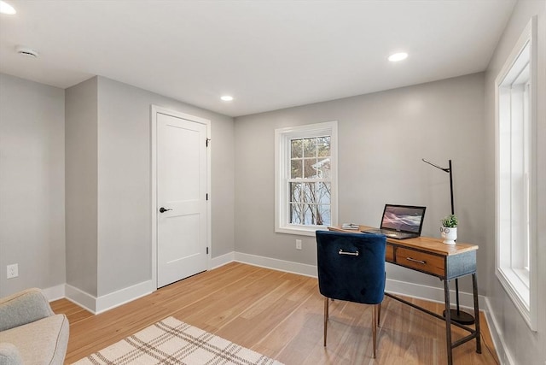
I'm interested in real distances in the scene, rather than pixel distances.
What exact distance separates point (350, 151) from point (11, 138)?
3.59 m

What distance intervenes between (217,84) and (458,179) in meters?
2.67

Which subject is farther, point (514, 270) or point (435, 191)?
point (435, 191)

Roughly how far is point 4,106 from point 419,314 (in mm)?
4439

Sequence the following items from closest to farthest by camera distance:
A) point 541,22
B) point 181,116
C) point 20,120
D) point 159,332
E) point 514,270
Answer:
point 541,22
point 514,270
point 159,332
point 20,120
point 181,116

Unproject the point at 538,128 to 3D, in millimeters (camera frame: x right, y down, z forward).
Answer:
(1260, -255, 1270)

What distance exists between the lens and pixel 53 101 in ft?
9.63

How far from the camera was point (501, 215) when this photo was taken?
76.7 inches

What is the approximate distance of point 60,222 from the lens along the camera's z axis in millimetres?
2982

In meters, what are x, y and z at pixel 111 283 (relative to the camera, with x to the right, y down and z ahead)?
(-1.65, 1.03, 2.73)

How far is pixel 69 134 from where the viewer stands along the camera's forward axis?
296 centimetres

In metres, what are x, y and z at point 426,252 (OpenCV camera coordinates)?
(1.16, 0.53, 2.03)

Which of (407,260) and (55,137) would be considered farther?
(55,137)

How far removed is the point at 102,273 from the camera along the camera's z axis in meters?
2.66

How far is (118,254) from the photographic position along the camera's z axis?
2.79m

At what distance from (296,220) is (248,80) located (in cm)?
207

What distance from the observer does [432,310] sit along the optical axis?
8.50 feet

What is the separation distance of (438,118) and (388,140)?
1.70ft

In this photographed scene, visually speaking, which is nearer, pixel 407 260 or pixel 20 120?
pixel 407 260

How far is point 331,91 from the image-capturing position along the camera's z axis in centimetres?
312

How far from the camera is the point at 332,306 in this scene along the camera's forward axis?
275cm

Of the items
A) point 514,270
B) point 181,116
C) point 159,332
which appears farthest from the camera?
point 181,116

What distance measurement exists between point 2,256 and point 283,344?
9.18 feet
